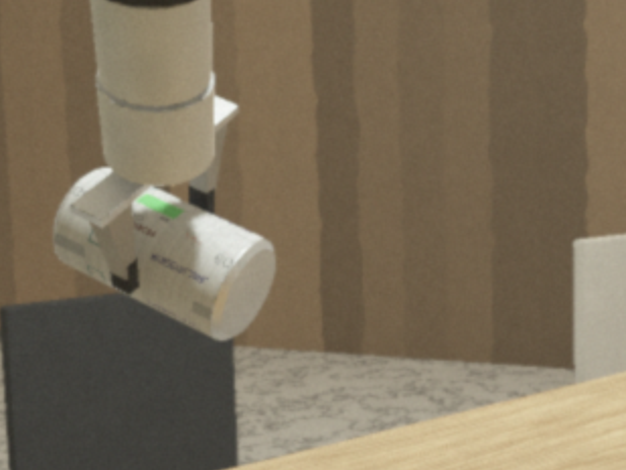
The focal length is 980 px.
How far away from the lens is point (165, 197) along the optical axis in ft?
1.986

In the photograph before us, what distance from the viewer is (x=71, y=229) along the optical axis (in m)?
0.599

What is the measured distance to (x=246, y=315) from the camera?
1.976 feet

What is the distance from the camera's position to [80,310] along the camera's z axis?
1.803 metres

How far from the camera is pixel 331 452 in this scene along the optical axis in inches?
22.26

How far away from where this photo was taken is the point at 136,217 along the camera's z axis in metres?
0.589

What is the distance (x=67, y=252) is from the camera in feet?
1.991
